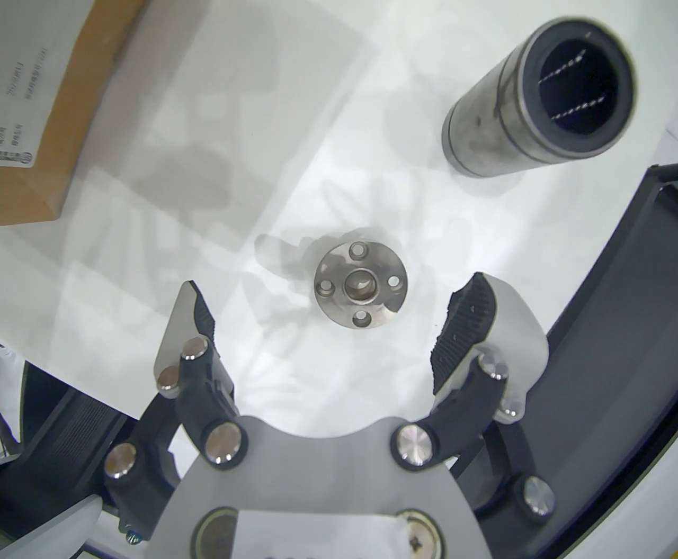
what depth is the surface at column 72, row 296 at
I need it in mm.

188 millimeters

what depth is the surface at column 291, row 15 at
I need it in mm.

141 millimeters

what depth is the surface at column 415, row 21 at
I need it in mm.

139 millimeters

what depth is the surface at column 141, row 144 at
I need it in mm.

161 millimeters

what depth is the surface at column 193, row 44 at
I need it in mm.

147 millimeters

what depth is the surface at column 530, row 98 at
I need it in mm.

88 millimeters

